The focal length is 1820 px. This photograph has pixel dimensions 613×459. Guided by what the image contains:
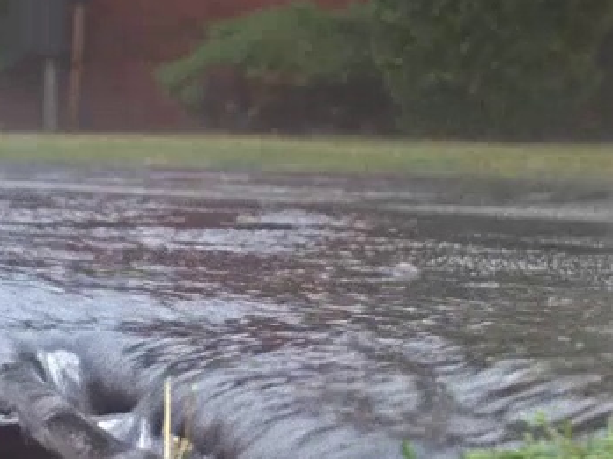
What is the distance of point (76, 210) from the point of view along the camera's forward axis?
7.51 metres

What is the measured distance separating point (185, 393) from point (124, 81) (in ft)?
61.2

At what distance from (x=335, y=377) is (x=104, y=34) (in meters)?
18.7

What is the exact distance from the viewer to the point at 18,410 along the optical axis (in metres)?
2.65

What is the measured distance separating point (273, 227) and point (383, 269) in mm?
1702

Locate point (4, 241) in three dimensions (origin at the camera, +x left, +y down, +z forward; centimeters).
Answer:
(94, 4, 569)

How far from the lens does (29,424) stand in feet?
8.31

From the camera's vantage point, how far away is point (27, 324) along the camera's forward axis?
3617 mm

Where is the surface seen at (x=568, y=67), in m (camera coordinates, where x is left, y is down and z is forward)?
(-2.31, -1.43, 15.95)

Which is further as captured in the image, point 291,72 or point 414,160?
point 291,72

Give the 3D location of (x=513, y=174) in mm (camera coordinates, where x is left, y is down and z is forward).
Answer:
(-1343, -355, 11754)

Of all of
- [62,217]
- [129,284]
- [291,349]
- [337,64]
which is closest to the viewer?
[291,349]

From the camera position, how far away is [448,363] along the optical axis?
122 inches

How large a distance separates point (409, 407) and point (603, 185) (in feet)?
27.4

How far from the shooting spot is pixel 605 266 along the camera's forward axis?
17.3 feet

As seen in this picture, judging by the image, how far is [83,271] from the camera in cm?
472

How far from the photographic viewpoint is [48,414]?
254 centimetres

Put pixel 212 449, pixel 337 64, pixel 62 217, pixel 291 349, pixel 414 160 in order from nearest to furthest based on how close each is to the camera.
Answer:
pixel 212 449
pixel 291 349
pixel 62 217
pixel 414 160
pixel 337 64

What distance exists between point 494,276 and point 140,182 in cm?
569

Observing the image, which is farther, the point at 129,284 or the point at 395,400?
the point at 129,284

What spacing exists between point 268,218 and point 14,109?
48.9 ft

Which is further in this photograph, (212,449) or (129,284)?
(129,284)

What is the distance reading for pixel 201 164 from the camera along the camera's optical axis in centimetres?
1279
